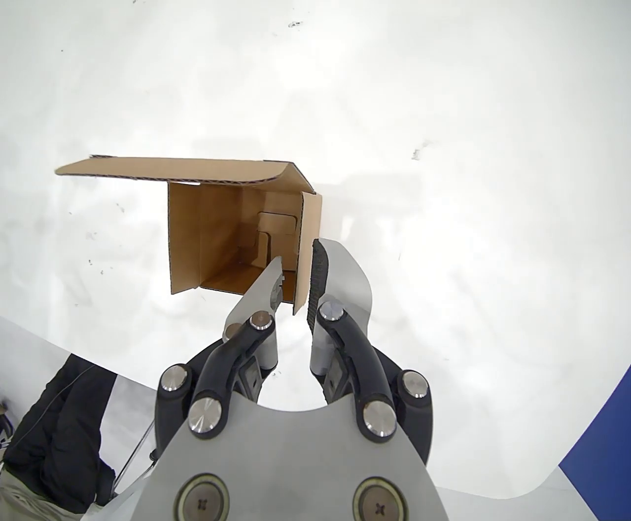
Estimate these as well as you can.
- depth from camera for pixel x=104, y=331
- 30.3 cm
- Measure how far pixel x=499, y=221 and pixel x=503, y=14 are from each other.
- 17.9 cm
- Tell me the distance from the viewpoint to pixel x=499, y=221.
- 20.7 cm
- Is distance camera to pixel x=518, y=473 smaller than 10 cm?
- no
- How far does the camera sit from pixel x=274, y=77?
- 21.9 cm
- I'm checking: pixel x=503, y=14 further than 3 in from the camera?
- yes
